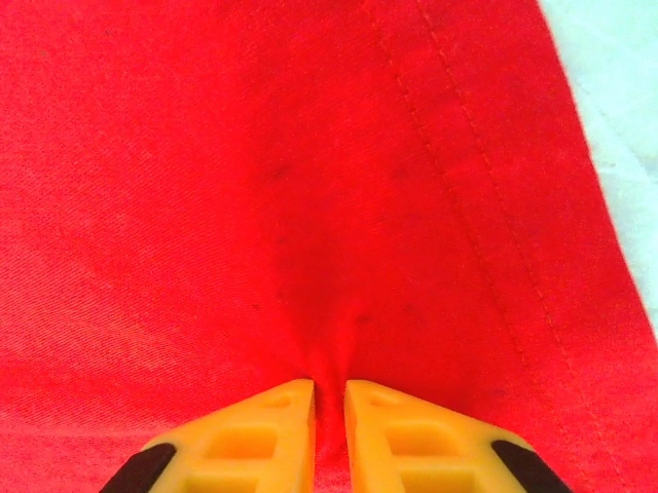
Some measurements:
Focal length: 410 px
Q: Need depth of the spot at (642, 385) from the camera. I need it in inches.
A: About 3.3 inches.
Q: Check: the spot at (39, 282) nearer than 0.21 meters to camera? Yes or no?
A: yes
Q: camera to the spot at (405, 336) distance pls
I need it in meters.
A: That's 0.086 meters.
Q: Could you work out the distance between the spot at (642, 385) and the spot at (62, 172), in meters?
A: It comes to 0.125 meters.
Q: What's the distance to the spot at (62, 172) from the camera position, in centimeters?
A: About 7.9 centimeters.
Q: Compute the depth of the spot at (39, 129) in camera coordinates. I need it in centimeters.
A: I'd estimate 7.5 centimeters.
